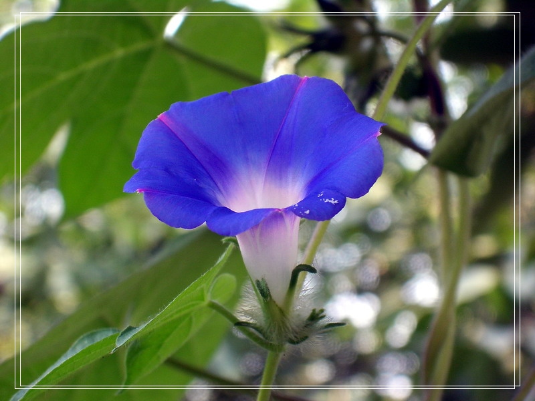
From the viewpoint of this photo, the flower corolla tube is 6.3 inches away.
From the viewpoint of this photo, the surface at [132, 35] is 9.0 inches away.
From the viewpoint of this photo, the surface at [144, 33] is 9.0 inches away.
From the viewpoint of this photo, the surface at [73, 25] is 8.7 inches away.
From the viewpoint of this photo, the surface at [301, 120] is 6.1 inches away.
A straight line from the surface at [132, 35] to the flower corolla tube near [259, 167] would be 3.3 inches long.
